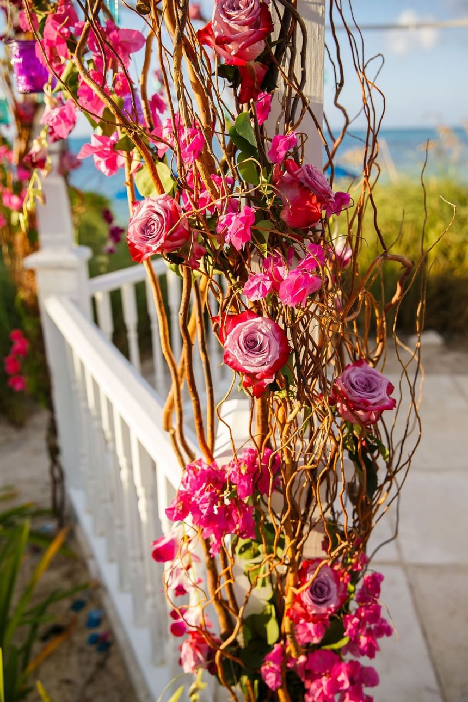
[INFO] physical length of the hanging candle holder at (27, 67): 10 cm
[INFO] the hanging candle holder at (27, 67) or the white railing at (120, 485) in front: the hanging candle holder
